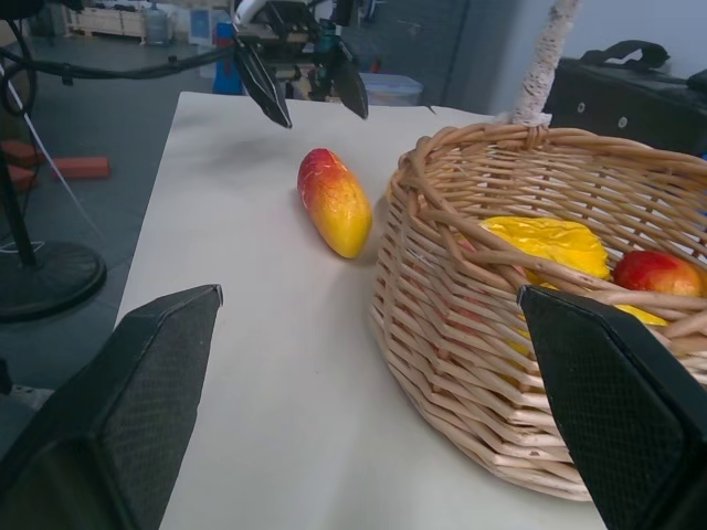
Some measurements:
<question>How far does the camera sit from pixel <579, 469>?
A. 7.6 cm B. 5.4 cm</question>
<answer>A</answer>
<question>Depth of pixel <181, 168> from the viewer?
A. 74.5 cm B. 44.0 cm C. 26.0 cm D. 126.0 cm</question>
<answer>B</answer>
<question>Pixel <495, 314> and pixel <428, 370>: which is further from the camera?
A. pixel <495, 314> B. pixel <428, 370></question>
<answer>B</answer>
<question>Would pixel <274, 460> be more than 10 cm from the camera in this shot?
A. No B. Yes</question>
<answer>B</answer>
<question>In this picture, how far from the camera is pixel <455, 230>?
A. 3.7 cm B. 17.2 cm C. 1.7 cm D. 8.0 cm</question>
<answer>B</answer>
